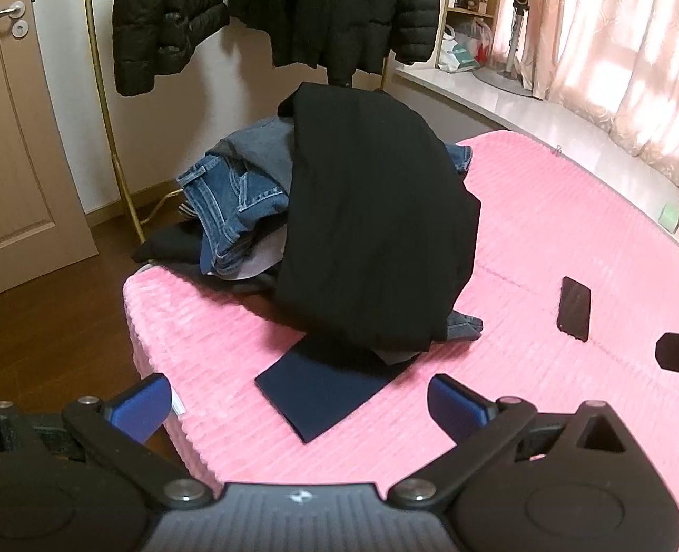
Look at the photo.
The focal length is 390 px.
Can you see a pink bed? Yes
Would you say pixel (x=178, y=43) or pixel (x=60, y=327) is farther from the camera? pixel (x=60, y=327)
